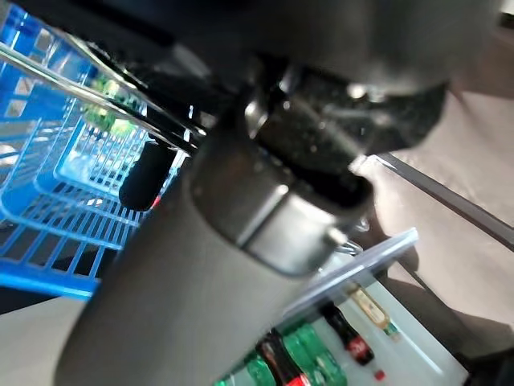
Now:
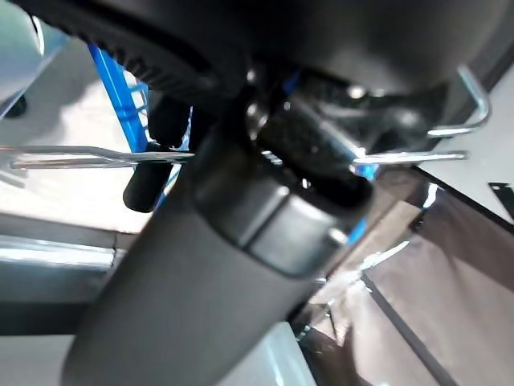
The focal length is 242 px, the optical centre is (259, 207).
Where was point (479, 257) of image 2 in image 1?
[476, 88]
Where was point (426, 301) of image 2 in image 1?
[431, 152]
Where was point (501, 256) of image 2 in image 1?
[498, 78]
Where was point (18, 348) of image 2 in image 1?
[78, 302]
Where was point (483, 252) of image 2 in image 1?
[479, 81]
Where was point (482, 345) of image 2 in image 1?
[491, 170]
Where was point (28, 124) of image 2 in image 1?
out of view
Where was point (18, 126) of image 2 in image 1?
out of view
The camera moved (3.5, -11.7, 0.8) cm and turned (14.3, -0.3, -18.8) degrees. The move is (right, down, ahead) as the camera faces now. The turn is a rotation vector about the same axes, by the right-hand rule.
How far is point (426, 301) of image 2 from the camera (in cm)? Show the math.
Same point in image 1: (431, 152)
Lens distortion: small
With the camera's turn undone = (431, 152) rotated by (-14.3, 0.3, 18.8) degrees = (432, 271)
Disparity in y = 271 − 301 = -30 px
Pixels from centre = 271 − 207 = 64 px
Depth = (focal length × move down − pixels from centre × move ahead) / disparity = (242 × (-11.7) − 64 × 0.8) / (-30) = (-2831.4 − 51.2) / (-30) = -2882.6 / (-30) = 96.1 cm
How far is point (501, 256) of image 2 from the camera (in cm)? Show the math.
Same point in image 1: (498, 78)
Lens distortion: too large to triangulate
Depth ≈ 81.2 cm
